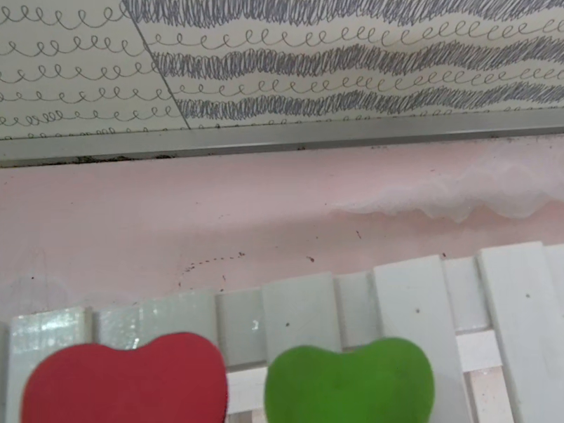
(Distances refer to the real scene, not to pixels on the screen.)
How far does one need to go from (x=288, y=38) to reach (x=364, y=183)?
0.134 metres

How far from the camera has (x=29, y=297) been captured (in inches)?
17.71

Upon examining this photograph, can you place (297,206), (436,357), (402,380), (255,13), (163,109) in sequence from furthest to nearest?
(163,109) → (297,206) → (255,13) → (436,357) → (402,380)

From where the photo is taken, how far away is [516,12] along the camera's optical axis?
372mm

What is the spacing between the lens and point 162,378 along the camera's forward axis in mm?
105

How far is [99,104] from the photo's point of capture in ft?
1.610

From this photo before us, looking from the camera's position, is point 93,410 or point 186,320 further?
point 186,320

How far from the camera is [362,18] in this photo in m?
0.387

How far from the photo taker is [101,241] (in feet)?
1.516

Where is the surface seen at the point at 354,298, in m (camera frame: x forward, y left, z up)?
(0.127, -0.021, -0.023)

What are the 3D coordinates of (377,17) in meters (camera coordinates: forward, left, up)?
(0.384, -0.078, 0.141)

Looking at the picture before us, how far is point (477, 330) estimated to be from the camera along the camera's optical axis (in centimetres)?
11.9

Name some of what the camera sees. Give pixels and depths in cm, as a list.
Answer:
- green eraser (348, 418): 9.2 cm

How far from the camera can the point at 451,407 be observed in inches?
4.30

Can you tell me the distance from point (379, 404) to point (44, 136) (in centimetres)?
50.9

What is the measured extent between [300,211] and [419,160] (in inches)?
4.92

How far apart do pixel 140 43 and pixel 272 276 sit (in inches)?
7.90

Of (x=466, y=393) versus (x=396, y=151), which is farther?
(x=396, y=151)
